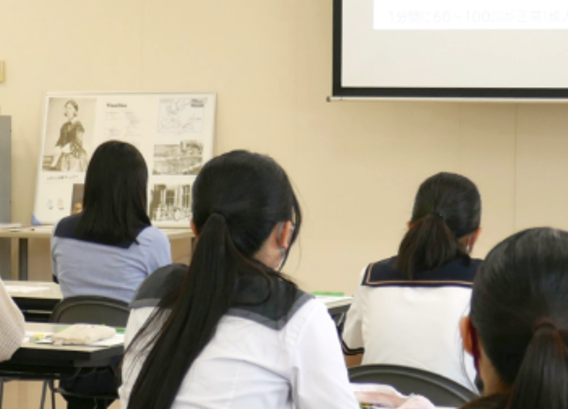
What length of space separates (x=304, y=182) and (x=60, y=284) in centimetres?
292

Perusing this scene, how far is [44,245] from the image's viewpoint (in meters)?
7.89

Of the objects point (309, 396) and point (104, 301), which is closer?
point (309, 396)

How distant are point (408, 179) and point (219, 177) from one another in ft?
16.1

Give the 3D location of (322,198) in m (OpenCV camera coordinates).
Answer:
(0.21, -0.03, 7.36)

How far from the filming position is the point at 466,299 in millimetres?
3233

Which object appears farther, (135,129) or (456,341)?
(135,129)

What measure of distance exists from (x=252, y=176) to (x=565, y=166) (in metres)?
4.81

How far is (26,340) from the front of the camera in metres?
3.64

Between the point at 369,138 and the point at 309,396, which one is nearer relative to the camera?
the point at 309,396

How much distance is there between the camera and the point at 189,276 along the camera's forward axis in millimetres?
2293

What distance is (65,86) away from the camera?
7830 millimetres

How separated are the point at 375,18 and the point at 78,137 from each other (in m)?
1.94

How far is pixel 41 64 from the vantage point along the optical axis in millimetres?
7868

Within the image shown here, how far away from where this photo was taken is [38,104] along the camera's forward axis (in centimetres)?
790

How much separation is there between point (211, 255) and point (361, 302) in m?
1.25

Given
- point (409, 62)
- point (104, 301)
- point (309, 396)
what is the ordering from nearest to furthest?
1. point (309, 396)
2. point (104, 301)
3. point (409, 62)

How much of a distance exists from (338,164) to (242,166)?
4.99 meters

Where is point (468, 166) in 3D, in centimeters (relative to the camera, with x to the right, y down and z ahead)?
(96, -20, 705)

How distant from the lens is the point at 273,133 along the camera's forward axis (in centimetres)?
742

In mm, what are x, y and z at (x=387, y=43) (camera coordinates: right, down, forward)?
(521, -816, 6826)

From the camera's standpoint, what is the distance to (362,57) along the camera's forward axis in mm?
6874

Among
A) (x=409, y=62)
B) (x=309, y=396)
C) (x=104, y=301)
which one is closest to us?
(x=309, y=396)
